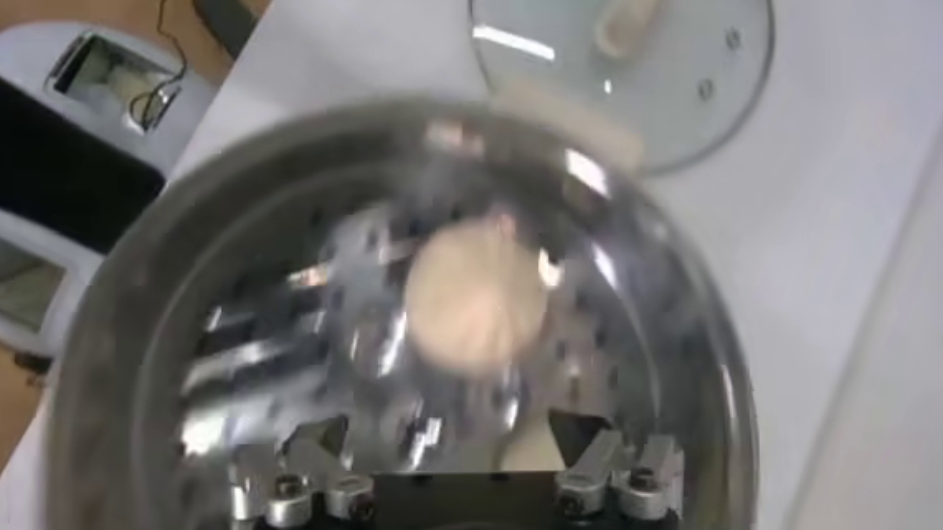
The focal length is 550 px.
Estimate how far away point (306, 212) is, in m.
0.289
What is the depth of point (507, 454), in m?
0.287
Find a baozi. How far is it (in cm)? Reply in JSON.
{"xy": [471, 299], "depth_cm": 26.6}
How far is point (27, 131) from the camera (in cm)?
73.2
